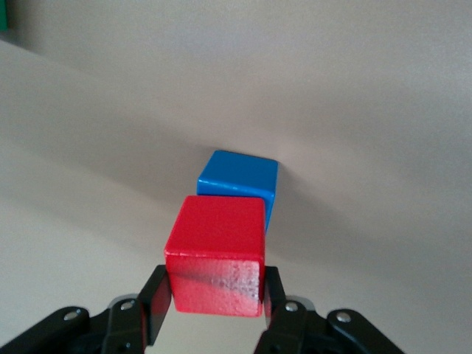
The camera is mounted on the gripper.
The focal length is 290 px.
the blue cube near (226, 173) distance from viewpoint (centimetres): 18.5
